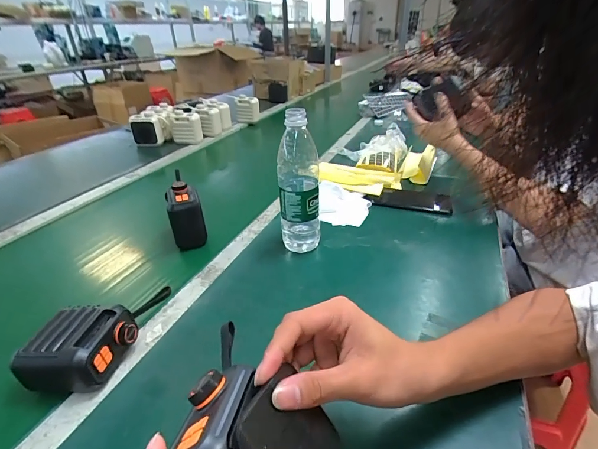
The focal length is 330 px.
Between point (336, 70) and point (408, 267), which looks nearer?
point (408, 267)

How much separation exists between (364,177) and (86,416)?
2.039ft

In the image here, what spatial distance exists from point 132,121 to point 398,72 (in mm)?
1467

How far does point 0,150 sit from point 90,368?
2.107 meters

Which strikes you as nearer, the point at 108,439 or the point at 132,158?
the point at 108,439

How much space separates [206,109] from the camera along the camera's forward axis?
1112mm

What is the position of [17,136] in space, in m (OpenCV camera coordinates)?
(-1.423, -0.444, 1.677)

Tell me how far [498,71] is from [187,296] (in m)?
0.778

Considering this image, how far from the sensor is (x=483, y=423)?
31.1cm

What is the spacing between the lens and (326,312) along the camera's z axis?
25.2 cm

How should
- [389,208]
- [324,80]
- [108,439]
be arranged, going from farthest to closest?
[324,80], [389,208], [108,439]

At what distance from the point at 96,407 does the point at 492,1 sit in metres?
1.217

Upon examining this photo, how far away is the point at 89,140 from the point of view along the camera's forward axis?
1.076 metres

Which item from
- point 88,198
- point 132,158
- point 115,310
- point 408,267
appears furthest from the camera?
point 132,158

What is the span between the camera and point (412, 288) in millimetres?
471

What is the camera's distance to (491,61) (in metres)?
0.740

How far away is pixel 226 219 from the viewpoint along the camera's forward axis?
46.40 inches

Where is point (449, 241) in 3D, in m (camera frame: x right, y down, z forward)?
(0.257, 0.029, 0.564)

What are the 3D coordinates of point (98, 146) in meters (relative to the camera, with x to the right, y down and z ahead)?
(-0.631, -0.245, 1.046)

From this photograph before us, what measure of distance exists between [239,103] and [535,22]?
34.98 inches

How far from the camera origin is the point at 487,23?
37.20 inches

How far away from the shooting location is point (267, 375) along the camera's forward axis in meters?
0.223

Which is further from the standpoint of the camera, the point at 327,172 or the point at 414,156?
the point at 414,156
